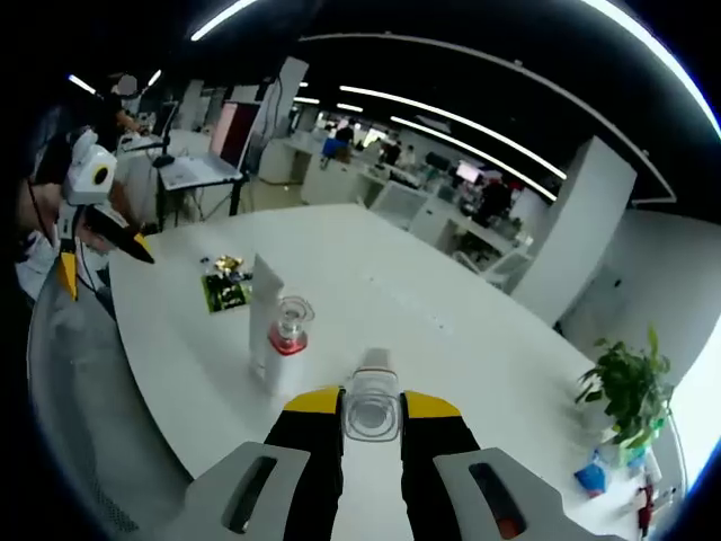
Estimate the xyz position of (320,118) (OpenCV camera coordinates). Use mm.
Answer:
(-1354, -4014, 4817)

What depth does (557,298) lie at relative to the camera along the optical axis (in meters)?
2.255

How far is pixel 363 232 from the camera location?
939mm

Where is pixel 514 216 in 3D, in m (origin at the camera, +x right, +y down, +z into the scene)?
(3.457, -1.578, 5.049)

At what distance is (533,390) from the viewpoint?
49.9 cm

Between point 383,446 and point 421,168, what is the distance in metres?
5.546

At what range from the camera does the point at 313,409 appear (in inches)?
3.31

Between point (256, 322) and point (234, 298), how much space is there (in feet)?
0.648

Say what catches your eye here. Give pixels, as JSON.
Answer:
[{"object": "small clear bottle", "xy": [371, 409]}]

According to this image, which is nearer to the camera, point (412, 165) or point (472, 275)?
point (472, 275)

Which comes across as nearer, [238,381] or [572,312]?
[238,381]

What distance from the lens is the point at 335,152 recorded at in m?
2.812

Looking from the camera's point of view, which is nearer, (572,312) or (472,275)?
(472,275)

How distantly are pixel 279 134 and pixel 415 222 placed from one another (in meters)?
3.199

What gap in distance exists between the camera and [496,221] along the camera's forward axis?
11.028 ft

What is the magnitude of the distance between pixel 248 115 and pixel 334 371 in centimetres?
76.2

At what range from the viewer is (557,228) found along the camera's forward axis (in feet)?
6.782

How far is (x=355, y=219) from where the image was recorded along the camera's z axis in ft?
3.428
